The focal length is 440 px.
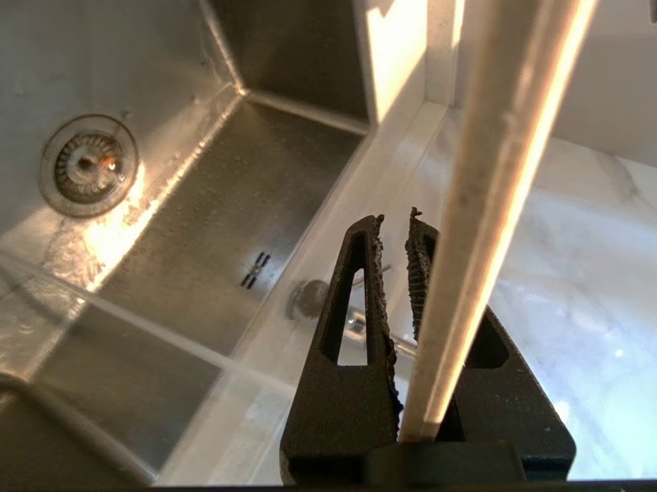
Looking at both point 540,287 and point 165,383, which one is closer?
point 165,383

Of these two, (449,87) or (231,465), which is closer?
(231,465)

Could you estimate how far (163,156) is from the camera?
57.0 cm

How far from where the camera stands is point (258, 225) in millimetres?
564

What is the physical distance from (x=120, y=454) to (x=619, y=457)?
54.5 centimetres

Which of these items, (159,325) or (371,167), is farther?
(371,167)

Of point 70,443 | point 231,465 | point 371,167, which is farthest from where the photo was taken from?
point 371,167

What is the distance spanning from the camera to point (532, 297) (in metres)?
0.574

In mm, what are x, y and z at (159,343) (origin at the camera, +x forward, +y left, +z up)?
(511, 192, -111)

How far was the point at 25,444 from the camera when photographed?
1.469 feet

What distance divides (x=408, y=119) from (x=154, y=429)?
55.7 cm

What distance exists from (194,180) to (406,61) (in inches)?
13.02

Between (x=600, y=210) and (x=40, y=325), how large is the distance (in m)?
0.734

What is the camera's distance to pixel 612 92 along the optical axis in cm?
57.4

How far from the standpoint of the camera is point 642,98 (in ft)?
1.828

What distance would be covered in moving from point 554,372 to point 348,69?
0.451 metres

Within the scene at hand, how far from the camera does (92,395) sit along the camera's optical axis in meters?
0.492

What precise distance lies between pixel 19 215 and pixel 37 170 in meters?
0.047

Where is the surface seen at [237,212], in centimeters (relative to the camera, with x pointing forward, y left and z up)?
(57.4, 11.7, 4.2)

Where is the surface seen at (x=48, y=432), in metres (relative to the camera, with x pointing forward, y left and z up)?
(0.462, 0.286, -0.192)

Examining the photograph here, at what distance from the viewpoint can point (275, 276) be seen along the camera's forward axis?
532 millimetres

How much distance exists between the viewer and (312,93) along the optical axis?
595 millimetres

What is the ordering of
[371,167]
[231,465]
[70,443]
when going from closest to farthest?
1. [70,443]
2. [231,465]
3. [371,167]
